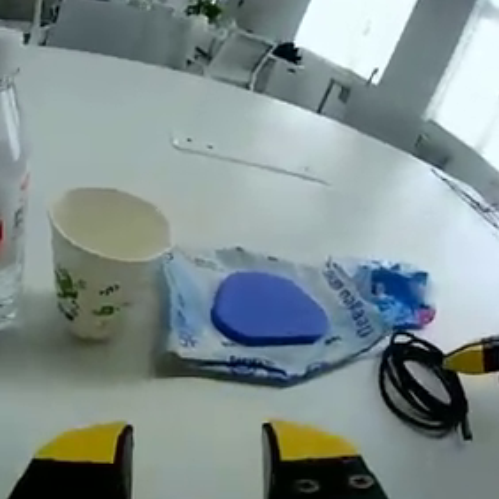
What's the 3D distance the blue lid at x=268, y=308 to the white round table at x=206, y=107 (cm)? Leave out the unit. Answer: 59.2
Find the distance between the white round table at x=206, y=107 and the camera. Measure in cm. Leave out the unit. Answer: 75.7
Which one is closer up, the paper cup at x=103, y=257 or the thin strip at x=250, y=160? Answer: paper cup
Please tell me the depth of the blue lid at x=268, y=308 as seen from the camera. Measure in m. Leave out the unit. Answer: 0.299
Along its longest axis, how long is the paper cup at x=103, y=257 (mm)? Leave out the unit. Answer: 94
